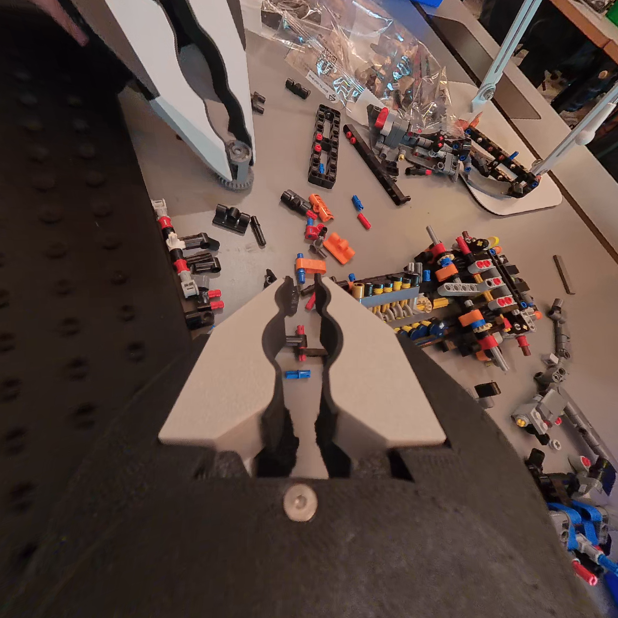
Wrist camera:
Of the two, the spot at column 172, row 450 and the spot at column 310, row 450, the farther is the spot at column 310, row 450.
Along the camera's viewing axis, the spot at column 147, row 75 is 5.7 inches out.
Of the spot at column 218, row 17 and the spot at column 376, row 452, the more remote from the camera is the spot at column 218, row 17.
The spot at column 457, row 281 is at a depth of 8.7 inches.
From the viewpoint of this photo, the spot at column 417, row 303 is 8.5 inches away.
